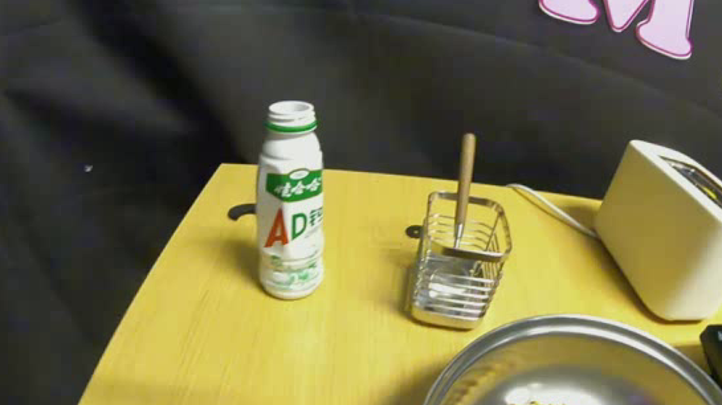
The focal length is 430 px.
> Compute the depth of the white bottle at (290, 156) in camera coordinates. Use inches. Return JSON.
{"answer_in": 12.3}
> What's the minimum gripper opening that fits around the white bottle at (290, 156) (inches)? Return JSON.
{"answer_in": 2.1}
